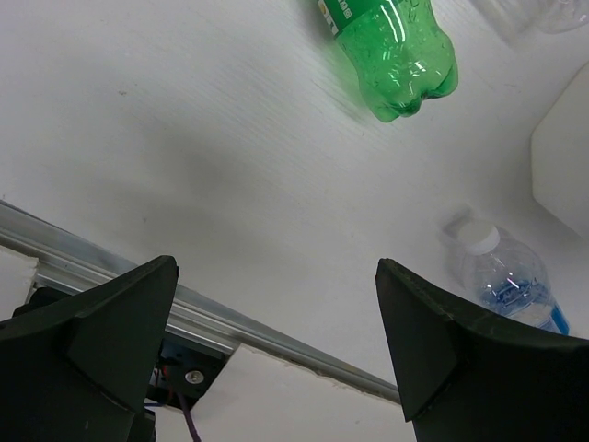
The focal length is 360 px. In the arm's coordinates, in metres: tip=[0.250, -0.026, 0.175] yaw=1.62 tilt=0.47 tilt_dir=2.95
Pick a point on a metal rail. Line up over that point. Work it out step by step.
Metal rail: pixel (75, 266)
Where the gripper would land: (259, 160)
Offset right in the picture ≈ -0.182 m
Offset up in the picture ≈ -0.104 m
Picture right, in the arm's axes = (cos(yaw), sin(yaw)) = (cos(1.62), sin(1.62)) = (-0.049, 0.999)
Picture up, in the arm's axes = (-sin(yaw), cos(yaw)) = (-0.999, -0.049)
Move = offset right × picture right + offset up × picture up = -0.182 × (-0.049, 0.999) + (-0.104) × (-0.999, -0.049) = (0.113, -0.177) m
New position = tip + move = (0.250, -0.026) + (0.113, -0.177) = (0.363, -0.203) m
Length of the move = √(0.113² + (-0.177)²) = 0.210 m
Lined up already (within 0.02 m)? 0.210 ≥ 0.02, so no
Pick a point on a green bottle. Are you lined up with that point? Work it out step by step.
Green bottle: pixel (399, 51)
Where the gripper would land: (259, 160)
Offset right in the picture ≈ 0.085 m
Offset up in the picture ≈ 0.082 m
Picture right, in the arm's axes = (cos(yaw), sin(yaw)) = (cos(1.62), sin(1.62)) = (-0.049, 0.999)
Picture up, in the arm's axes = (-sin(yaw), cos(yaw)) = (-0.999, -0.049)
Move = offset right × picture right + offset up × picture up = 0.085 × (-0.049, 0.999) + 0.082 × (-0.999, -0.049) = (-0.086, 0.081) m
New position = tip + move = (0.250, -0.026) + (-0.086, 0.081) = (0.164, 0.055) m
Length of the move = √((-0.086)² + 0.081²) = 0.118 m
Lined up (within 0.02 m)? 0.118 ≥ 0.02, so no
